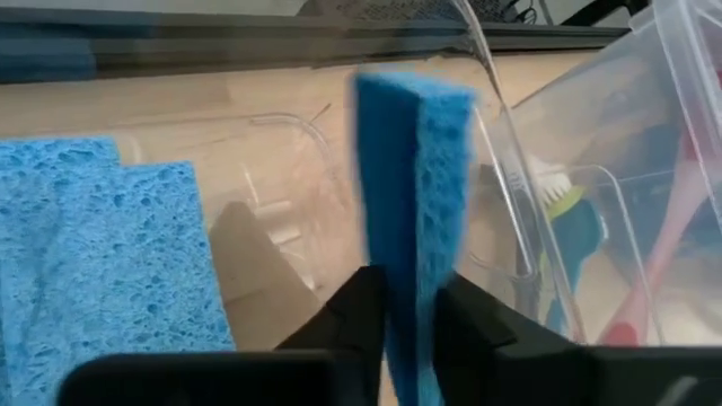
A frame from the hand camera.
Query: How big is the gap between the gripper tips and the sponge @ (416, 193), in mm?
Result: About 36 millimetres
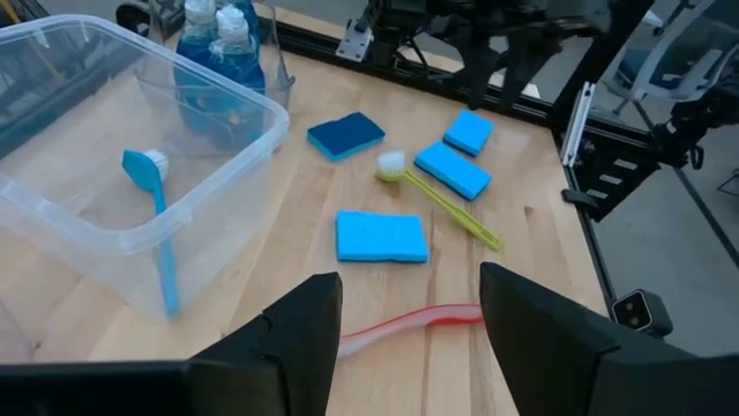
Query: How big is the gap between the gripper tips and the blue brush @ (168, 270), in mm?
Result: About 247 millimetres
